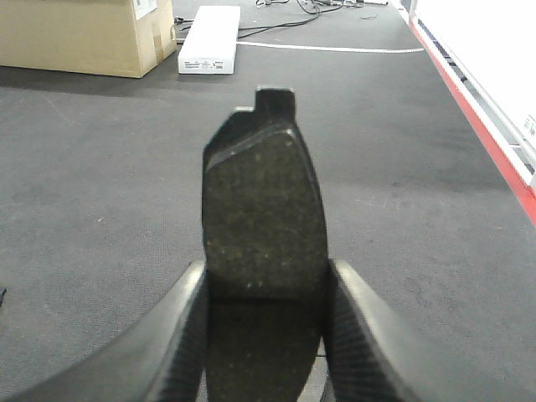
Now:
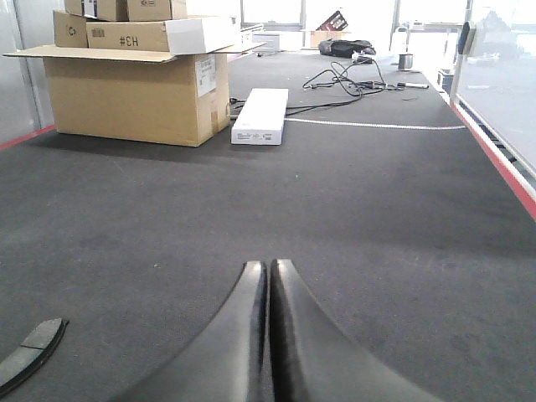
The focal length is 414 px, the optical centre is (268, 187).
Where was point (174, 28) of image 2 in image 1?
out of view
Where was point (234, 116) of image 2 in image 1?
[181, 40]
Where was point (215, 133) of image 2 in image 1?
[160, 61]
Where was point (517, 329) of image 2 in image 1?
[468, 267]
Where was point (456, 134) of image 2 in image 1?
[415, 58]
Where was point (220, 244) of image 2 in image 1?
[170, 192]
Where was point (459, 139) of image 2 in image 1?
[417, 63]
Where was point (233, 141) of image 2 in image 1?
[180, 70]
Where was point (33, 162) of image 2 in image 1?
out of view
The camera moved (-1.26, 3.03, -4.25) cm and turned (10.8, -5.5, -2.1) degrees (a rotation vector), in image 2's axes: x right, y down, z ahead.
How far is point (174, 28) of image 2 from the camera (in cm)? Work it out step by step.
Match in image 1: out of view, so can't triangulate
Depth ≈ 95.0 cm
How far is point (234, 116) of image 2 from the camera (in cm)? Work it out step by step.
Match in image 1: (181, 40)
Lens distortion: small
Without the rotation = (181, 40) rotated by (-10.8, 5.5, 2.1) degrees = (229, 123)
Parallax in y = 123 − 116 = 7 px, too small to triangulate
Depth ≈ 140.9 cm
